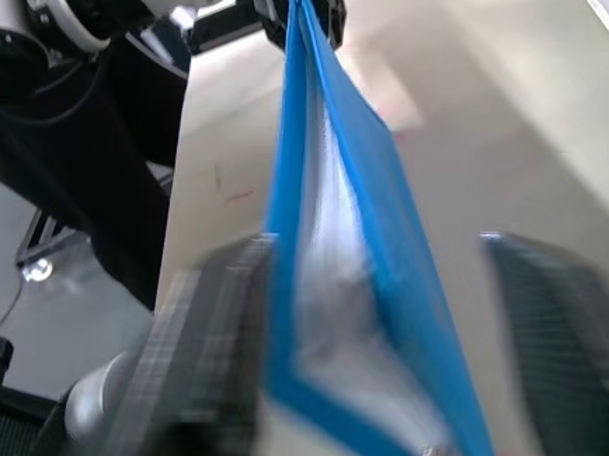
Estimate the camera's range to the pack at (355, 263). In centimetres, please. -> It's roughly 9.8 cm from the lens.
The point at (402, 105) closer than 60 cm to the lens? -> yes
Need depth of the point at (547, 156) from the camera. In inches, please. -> 7.8 in or so.
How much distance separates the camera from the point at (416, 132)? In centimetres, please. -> Roughly 24.4 cm from the viewpoint.
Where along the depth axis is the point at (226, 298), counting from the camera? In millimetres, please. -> That's 71 mm.
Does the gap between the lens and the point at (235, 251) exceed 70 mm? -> yes
